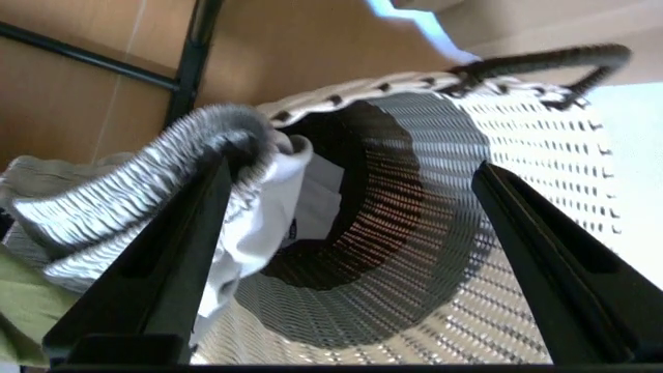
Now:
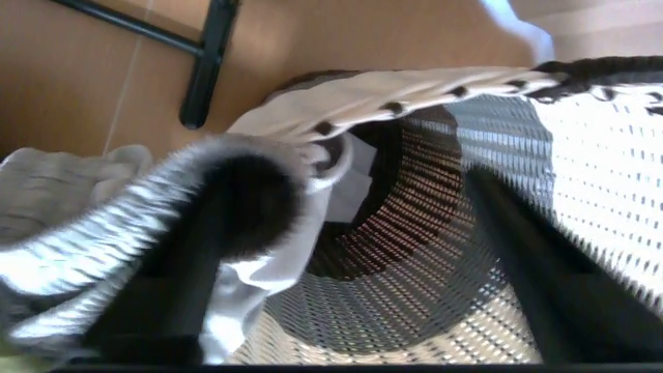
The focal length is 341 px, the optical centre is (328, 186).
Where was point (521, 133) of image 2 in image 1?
[464, 140]
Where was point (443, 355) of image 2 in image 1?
[416, 344]
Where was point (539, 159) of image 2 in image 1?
[481, 160]
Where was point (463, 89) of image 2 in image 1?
[388, 85]
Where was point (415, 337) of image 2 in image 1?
[390, 331]
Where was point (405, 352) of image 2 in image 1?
[380, 345]
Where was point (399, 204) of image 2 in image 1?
[369, 219]
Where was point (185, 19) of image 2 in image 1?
[162, 59]
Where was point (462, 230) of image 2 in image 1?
[427, 235]
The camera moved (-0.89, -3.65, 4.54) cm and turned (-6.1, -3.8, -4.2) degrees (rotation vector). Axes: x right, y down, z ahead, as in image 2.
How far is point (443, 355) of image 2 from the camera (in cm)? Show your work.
Match in image 1: (416, 344)
Lens distortion: small
With the camera's turn undone = (416, 344) rotated by (6.1, 3.8, 4.2) degrees = (426, 311)
Disparity in y = 311 - 355 = -44 px
Pixels from centre = 311 - 186 = 125 px
Depth = (focal length * move down - pixels from centre * move ahead) / disparity = (341 * (-3.65) - 125 * 4.54) / (-44) = (-1244.65 - 567.5) / (-44) = -1812.15 / (-44) = 41.2 cm
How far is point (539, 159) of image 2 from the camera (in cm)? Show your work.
Match in image 1: (481, 160)
Lens distortion: small
With the camera's turn undone = (481, 160) rotated by (6.1, 3.8, 4.2) degrees = (514, 134)
Disparity in x = 514 - 539 = -25 px
Pixels from centre = 514 - 328 = 186 px
Depth = (focal length * move right - pixels from centre * move ahead) / disparity = (341 * (-0.89) - 186 * 4.54) / (-25) = (-303.49 - 844.44) / (-25) = -1147.93 / (-25) = 45.9 cm
